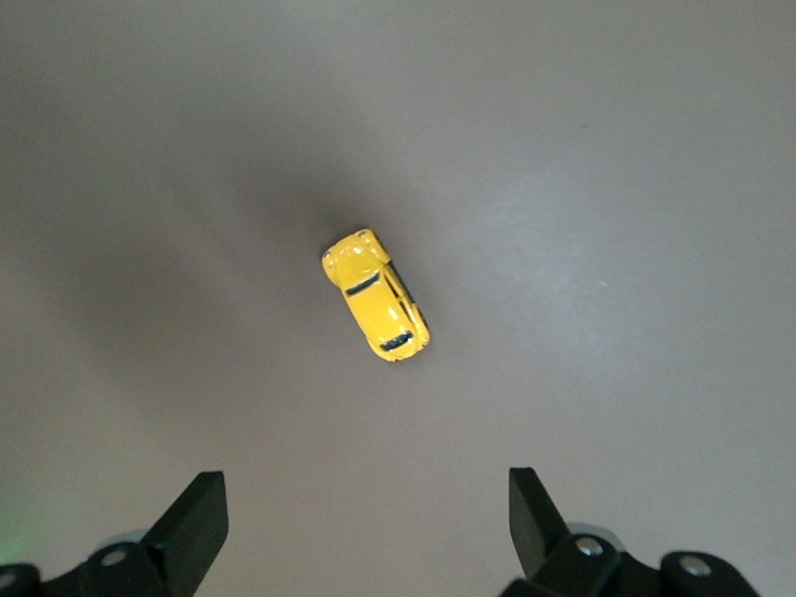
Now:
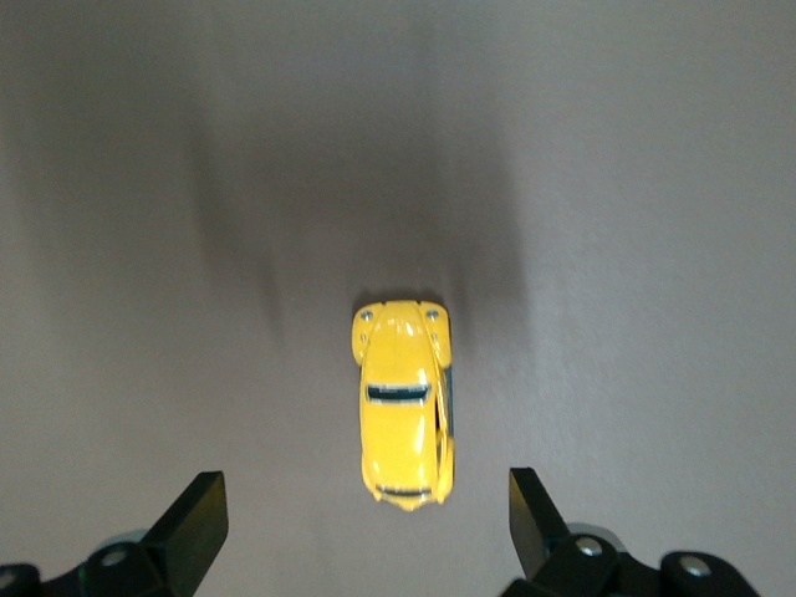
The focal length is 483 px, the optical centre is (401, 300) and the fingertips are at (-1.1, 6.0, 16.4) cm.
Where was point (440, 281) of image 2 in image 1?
[363, 216]
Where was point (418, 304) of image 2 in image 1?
[353, 234]
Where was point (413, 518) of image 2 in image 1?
[415, 362]
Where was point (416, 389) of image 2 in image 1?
[372, 277]
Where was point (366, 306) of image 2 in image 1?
[325, 251]
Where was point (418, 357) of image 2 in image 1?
[366, 262]
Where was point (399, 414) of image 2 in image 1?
[369, 295]
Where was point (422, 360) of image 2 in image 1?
[369, 262]
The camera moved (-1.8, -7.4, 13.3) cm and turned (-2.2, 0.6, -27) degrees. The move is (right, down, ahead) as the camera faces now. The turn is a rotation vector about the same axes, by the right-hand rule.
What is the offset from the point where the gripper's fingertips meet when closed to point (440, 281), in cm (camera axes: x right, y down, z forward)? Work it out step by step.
In image 1: (363, 216)
Lens distortion: small
With the camera's turn undone = (363, 216) rotated by (2.2, -0.6, 27) degrees = (405, 188)
Disparity in y = 188 - 281 = -93 px
Pixels from centre = 188 - 300 = -112 px
Depth = (focal length * move down - pixels from centre * move ahead) / disparity = (483 * (-7.4) - (-112) * 13.3) / (-93) = (-3574.2 - (-1489.6)) / (-93) = -2084.6 / (-93) = 22.4 cm
Right of the camera = (x - centre x) * depth / focal length = (440 - 401) * 22.4 / 483 = 1.8 cm
Down from the camera = (y - centre y) * depth / focal length = (281 - 300) * 22.4 / 483 = -0.9 cm
From the fingertips = (right, down, depth) - fingertips = (1.8, -0.9, 22.4) - (-1.1, 6.0, 16.4) = (2.9, -6.9, 6.0) cm
Would closing now pinch that exact spot? no
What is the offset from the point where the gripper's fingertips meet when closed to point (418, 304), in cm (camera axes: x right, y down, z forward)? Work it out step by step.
In image 1: (353, 234)
Lens distortion: small
With the camera's turn undone = (353, 234) rotated by (2.2, -0.6, 27) degrees = (388, 200)
Disparity in y = 200 - 304 = -104 px
Pixels from centre = 200 - 300 = -100 px
Depth = (focal length * move down - pixels from centre * move ahead) / disparity = (483 * (-7.4) - (-100) * 13.3) / (-104) = (-3574.2 - (-1330)) / (-104) = -2244.2 / (-104) = 21.6 cm
Right of the camera = (x - centre x) * depth / focal length = (418 - 401) * 21.6 / 483 = 0.8 cm
Down from the camera = (y - centre y) * depth / focal length = (304 - 300) * 21.6 / 483 = 0.2 cm
From the fingertips = (right, down, depth) - fingertips = (0.8, 0.2, 21.6) - (-1.1, 6.0, 16.4) = (1.9, -5.8, 5.2) cm
Would closing now pinch that exact spot? no
